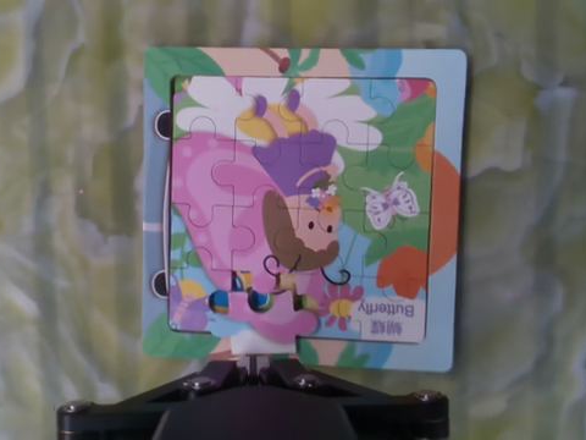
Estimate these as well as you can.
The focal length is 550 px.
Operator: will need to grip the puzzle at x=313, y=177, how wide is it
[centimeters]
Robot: 13.6 centimeters
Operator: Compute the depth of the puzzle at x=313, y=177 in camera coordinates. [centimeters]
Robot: 25.9 centimeters
